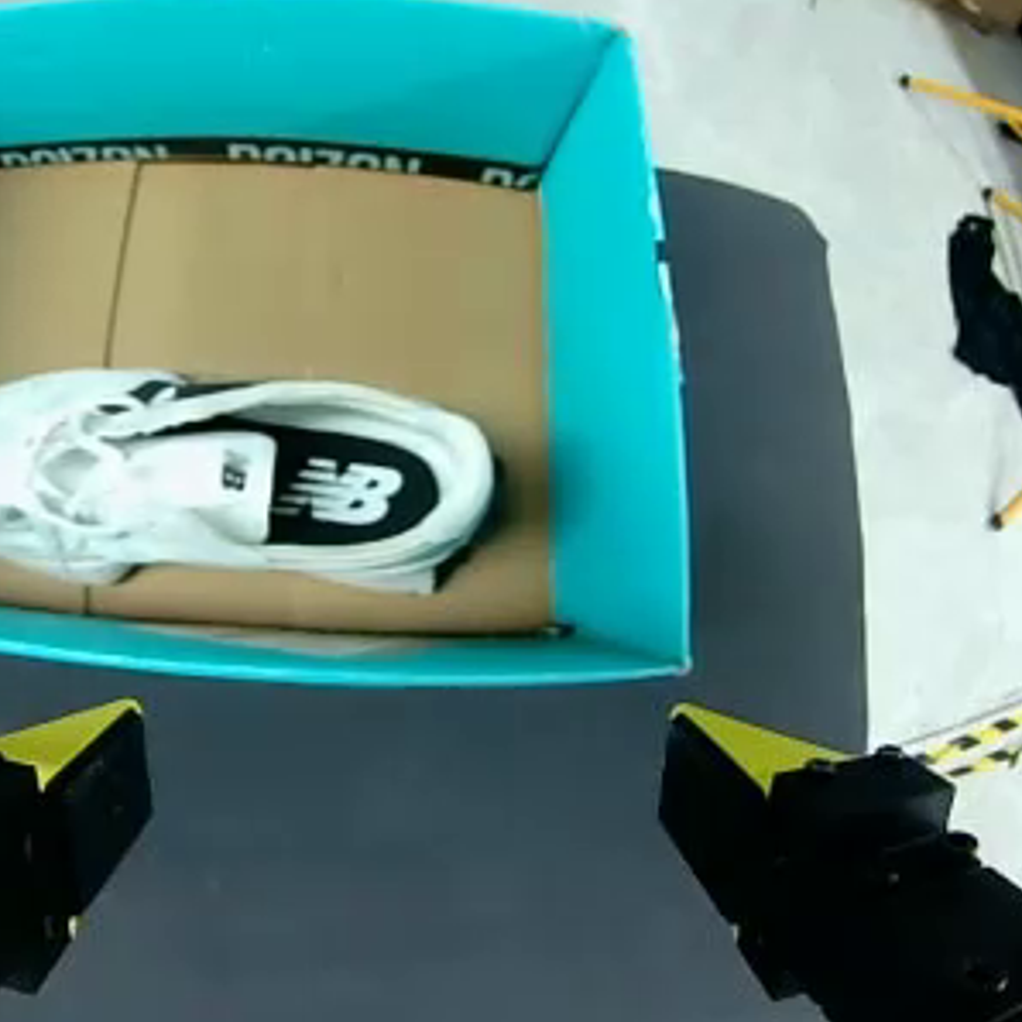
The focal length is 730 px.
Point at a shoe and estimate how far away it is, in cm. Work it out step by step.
Location: (87, 474)
Edges: (203, 564), (208, 386)
Size in pixels = sqrt((208 - 203)**2 + (564 - 386)**2) = 178 px
True size ~ 7.8 cm
Distance = focal length * true size / size in pixels = 730 * 7.8 / 178 = 32.0 cm
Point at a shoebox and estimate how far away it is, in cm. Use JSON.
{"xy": [392, 193], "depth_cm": 41.8}
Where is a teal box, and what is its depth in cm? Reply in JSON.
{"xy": [523, 97], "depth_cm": 34.4}
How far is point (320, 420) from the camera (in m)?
0.329
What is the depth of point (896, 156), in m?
1.470
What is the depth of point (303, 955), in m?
0.346
